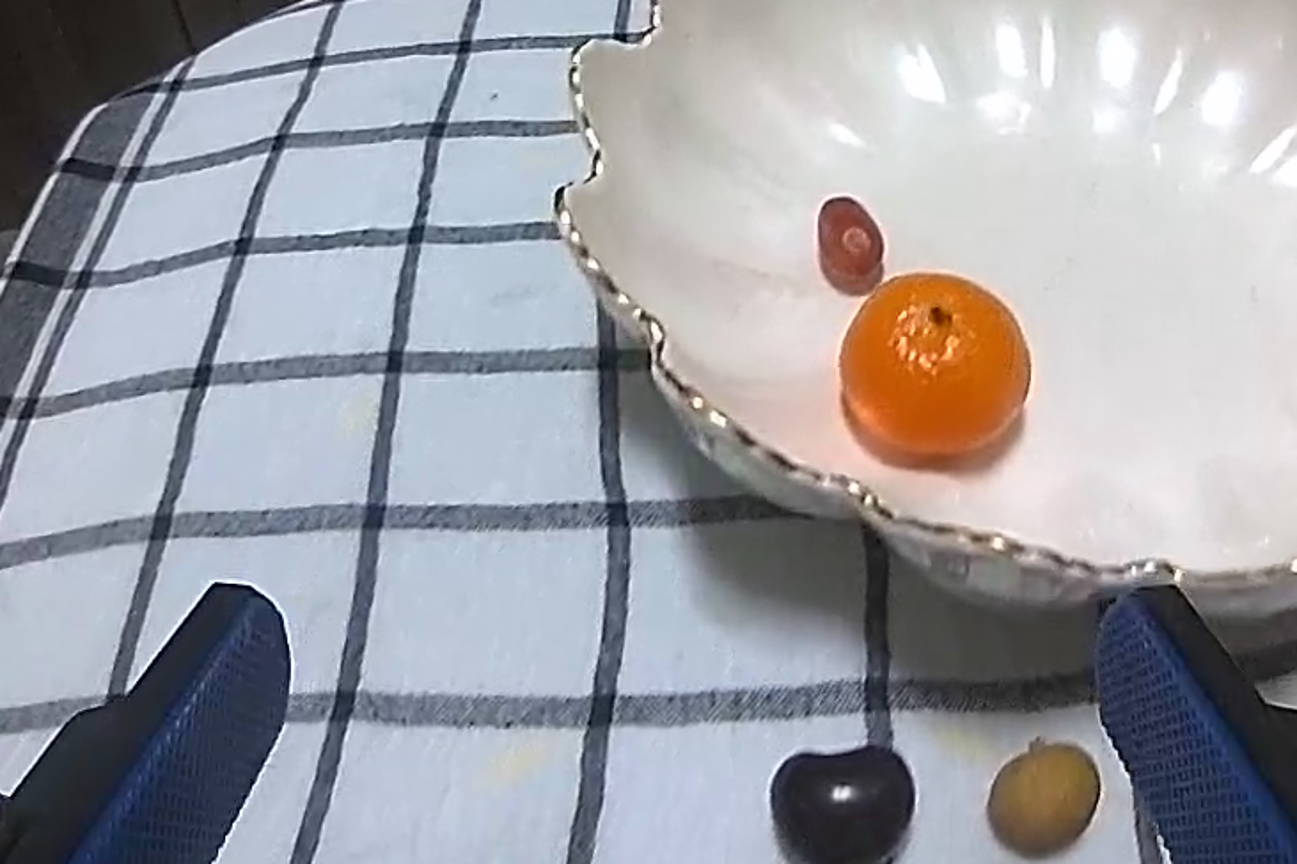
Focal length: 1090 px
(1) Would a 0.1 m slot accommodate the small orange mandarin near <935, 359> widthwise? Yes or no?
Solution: Yes
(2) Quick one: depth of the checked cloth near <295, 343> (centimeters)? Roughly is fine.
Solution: 31 cm
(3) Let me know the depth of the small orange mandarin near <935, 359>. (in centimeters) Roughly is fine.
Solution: 25 cm
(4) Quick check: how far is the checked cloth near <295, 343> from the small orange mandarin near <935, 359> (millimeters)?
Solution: 185 mm
